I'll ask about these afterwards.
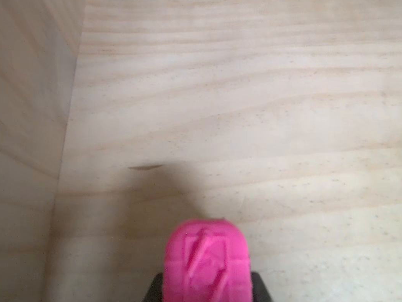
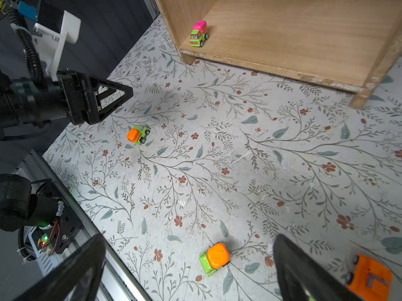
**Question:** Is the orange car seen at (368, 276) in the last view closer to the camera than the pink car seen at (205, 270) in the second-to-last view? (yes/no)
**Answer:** No.

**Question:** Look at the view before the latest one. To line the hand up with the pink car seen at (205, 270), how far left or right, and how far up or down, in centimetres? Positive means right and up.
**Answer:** [+0.1, +2.6]

